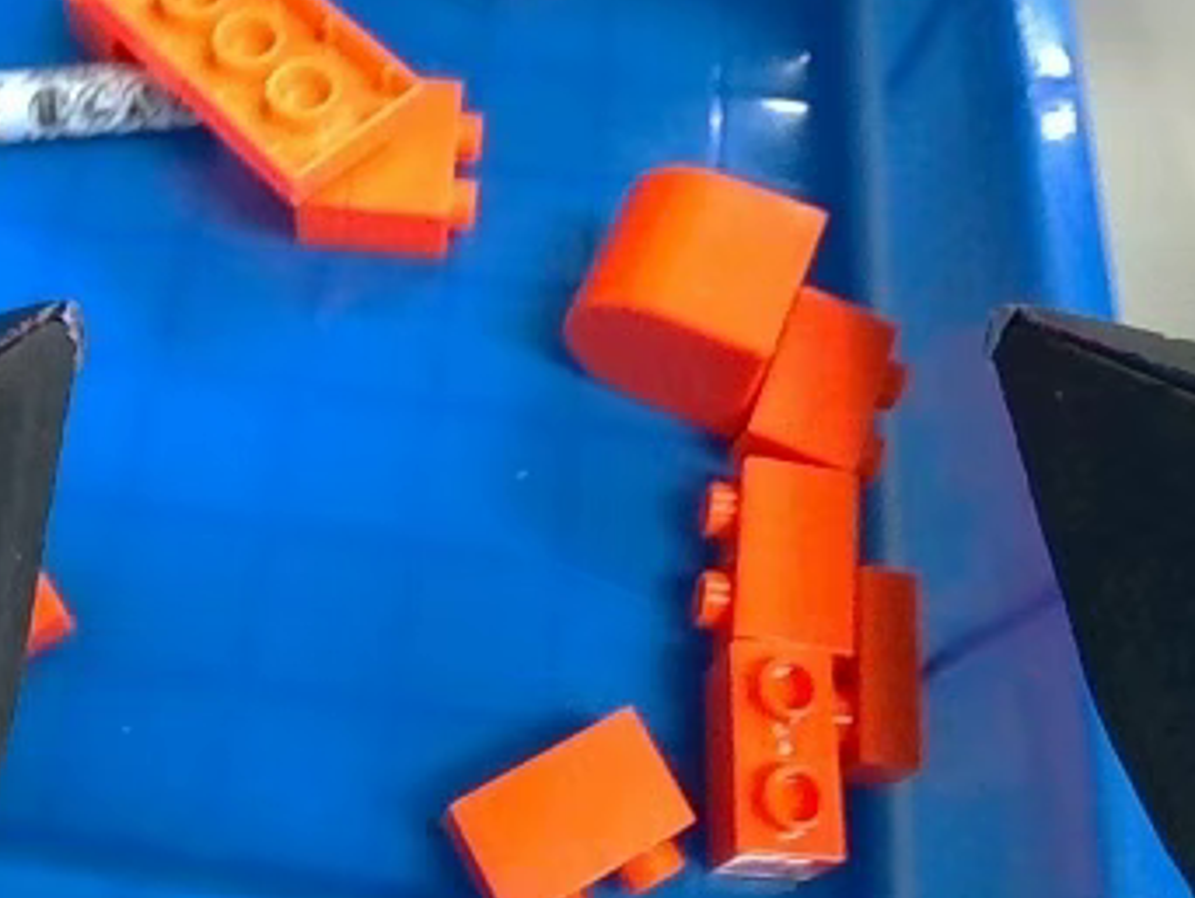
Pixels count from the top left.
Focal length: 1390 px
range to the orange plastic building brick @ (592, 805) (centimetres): 18.1
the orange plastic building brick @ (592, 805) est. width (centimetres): 1.7
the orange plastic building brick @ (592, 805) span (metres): 0.029
